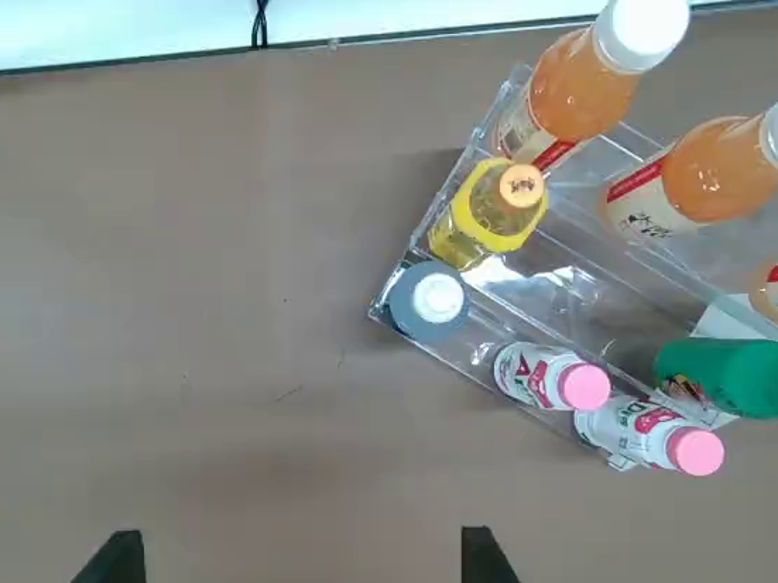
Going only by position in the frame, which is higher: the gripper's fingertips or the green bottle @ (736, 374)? the green bottle @ (736, 374)
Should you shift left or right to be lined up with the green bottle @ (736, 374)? right
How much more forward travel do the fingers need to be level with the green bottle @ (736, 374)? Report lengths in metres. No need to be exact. 0.28 m
